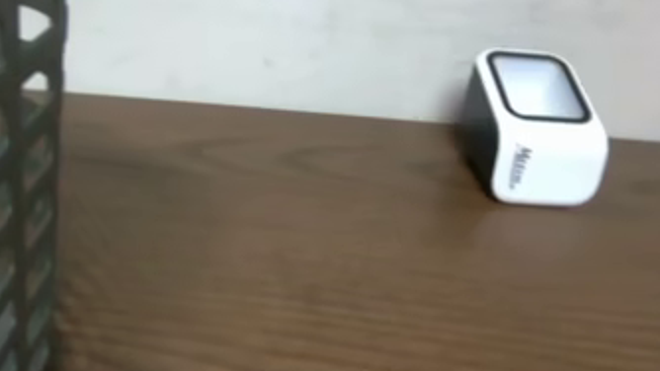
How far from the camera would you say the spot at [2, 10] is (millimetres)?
159 mm, roughly.
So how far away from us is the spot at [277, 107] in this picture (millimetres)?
596 mm, roughly.
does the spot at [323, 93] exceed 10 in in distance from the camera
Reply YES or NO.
YES
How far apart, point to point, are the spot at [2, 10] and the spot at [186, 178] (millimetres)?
I'd say 315 mm.
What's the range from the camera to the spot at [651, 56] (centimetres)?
I'd say 61 cm.
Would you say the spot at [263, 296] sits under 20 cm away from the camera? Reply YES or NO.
NO
